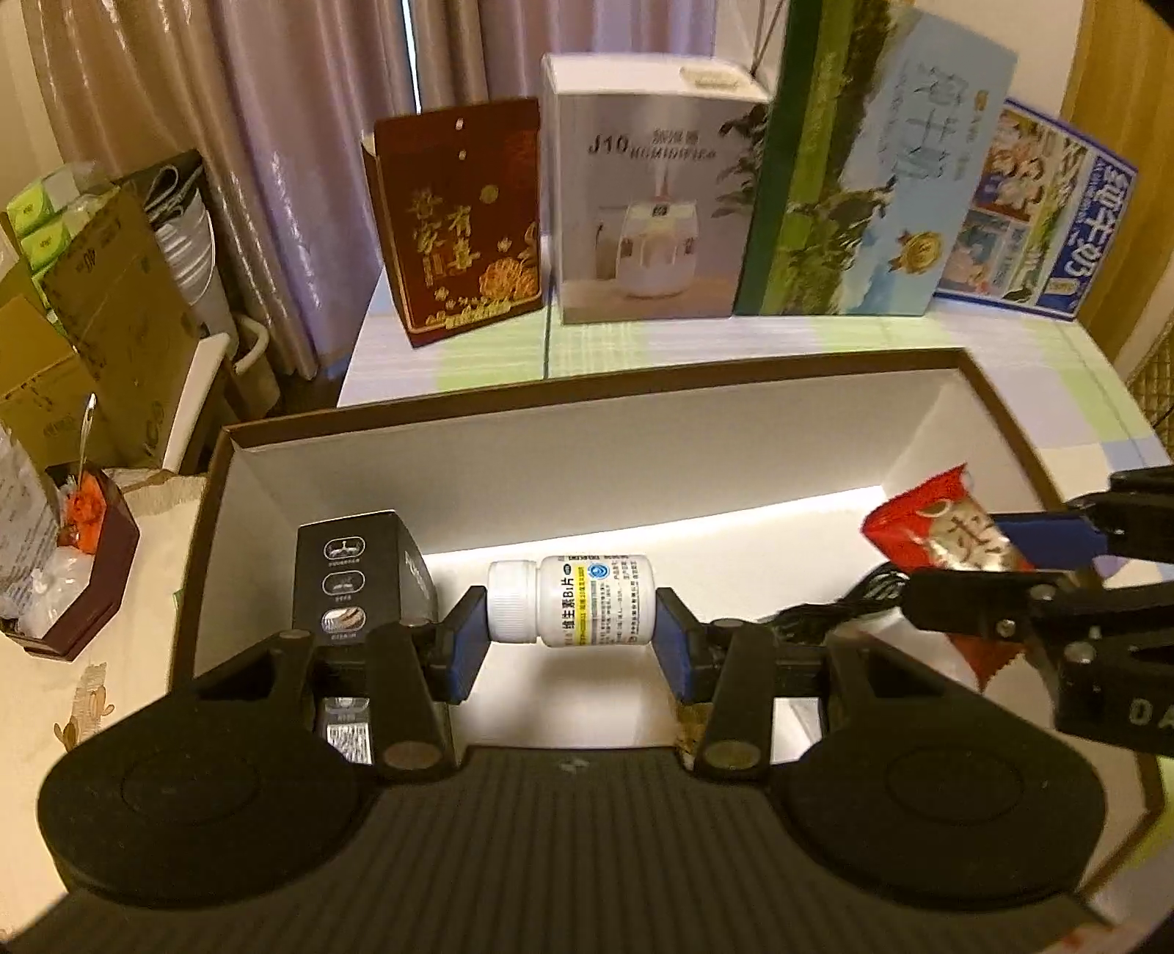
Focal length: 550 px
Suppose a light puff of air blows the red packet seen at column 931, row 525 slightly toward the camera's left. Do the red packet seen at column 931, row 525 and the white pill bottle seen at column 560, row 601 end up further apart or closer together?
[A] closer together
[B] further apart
A
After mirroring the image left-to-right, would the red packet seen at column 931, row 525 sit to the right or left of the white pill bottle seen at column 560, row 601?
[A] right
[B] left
B
